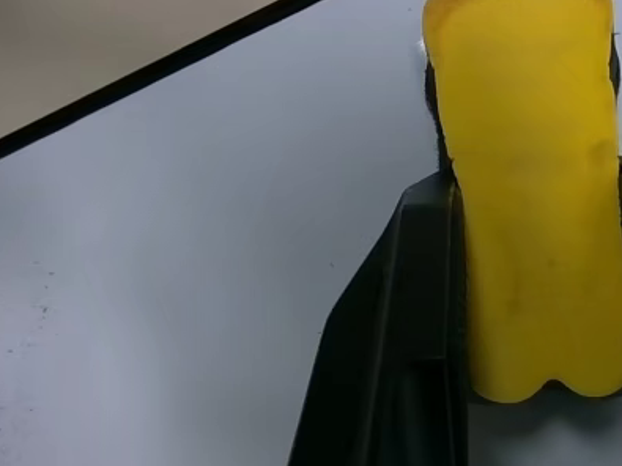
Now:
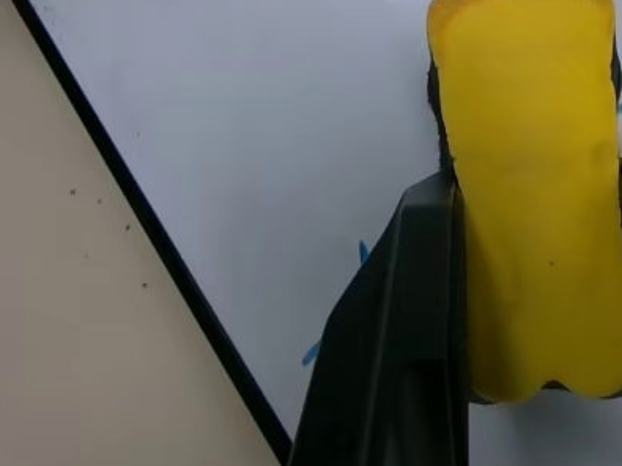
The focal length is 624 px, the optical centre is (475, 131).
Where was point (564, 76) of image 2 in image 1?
moved
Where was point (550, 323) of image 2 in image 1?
moved
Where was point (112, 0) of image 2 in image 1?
[104, 357]
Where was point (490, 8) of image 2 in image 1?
moved
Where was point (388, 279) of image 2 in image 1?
on the gripper
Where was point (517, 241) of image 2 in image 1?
moved
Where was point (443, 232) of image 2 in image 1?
on the gripper
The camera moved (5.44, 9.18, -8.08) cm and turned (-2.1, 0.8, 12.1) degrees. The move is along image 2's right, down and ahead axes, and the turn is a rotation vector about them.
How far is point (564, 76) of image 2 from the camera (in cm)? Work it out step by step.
Match in image 1: it moved, so can't triangulate
Depth by eye ≈ 9.3 cm
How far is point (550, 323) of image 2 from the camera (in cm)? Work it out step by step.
Match in image 1: it moved, so can't triangulate
Depth by eye ≈ 8.5 cm
